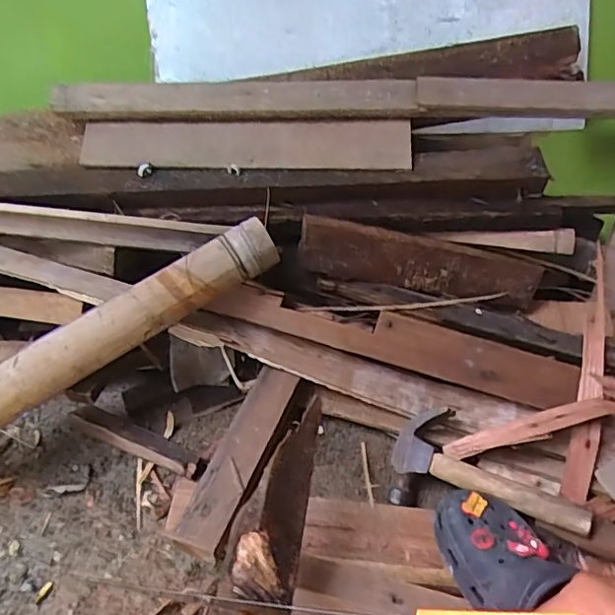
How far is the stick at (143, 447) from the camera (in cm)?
70.6
